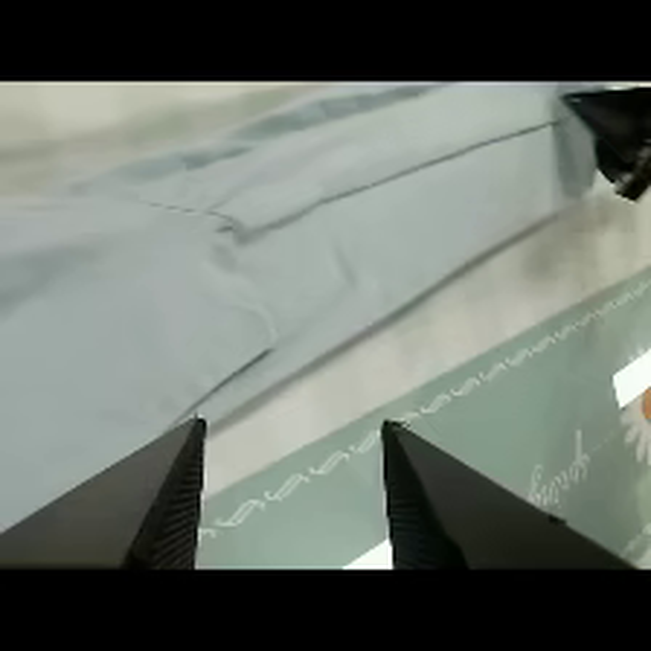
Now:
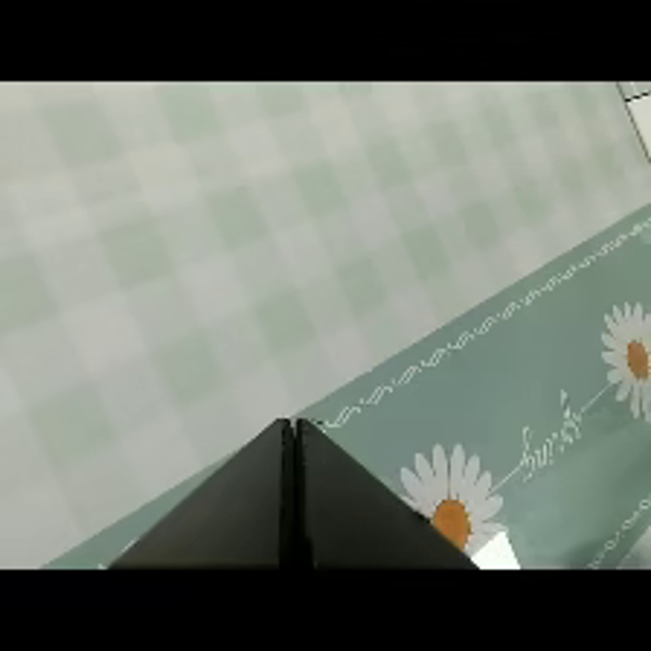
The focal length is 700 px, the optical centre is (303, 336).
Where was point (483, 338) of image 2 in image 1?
[515, 370]
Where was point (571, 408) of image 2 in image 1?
[582, 448]
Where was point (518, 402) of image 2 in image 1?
[535, 438]
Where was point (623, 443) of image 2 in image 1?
[623, 486]
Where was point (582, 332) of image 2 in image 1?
[605, 371]
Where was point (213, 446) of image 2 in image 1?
[239, 464]
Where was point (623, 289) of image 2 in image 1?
[650, 329]
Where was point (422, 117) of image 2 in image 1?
[493, 127]
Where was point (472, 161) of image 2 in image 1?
[533, 180]
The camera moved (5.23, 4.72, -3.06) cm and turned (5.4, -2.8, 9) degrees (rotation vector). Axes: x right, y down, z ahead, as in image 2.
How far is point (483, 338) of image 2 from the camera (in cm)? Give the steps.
Same point in image 1: (515, 370)
Lens distortion: small
Corrected for the turn = (515, 370) rotated by (-5.4, 2.8, -9) degrees = (562, 400)
Disparity in x = 562 − 483 = 79 px
Pixels from centre = 562 − 303 = 259 px
Depth = (focal length × move right − pixels from centre × move ahead) ÷ disparity = (700 × 5.23 − 259 × (-3.06)) ÷ 79 = (3661 − (-792.54)) ÷ 79 = 4453.54 ÷ 79 = 56.4 cm
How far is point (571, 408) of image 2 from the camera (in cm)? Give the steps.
Same point in image 1: (582, 448)
Lens distortion: small
Corrected for the turn = (582, 448) rotated by (-5.4, 2.8, -9) degrees = (648, 470)
Disparity in x = 648 − 571 = 77 px
Pixels from centre = 648 − 303 = 345 px
Depth = (focal length × move right − pixels from centre × move ahead) ÷ disparity = (700 × 5.23 − 345 × (-3.06)) ÷ 77 = (3661 − (-1055.7)) ÷ 77 = 4716.7 ÷ 77 = 61.3 cm
